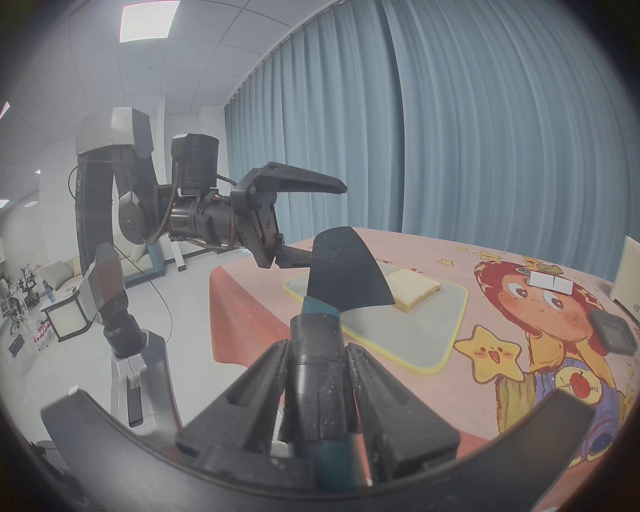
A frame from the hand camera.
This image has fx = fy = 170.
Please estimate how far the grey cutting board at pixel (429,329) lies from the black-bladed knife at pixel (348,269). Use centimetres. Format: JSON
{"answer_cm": 12.7}
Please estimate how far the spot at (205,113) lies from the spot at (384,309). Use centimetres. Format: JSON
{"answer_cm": 405.4}
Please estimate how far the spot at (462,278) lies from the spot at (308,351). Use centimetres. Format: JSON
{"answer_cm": 33.7}
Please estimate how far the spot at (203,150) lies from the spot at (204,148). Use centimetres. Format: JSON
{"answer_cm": 0.3}
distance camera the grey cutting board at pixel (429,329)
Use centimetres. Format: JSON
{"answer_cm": 16.7}
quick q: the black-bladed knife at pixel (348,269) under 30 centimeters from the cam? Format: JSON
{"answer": true}
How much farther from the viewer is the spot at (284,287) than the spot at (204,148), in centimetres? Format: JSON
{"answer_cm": 13.3}
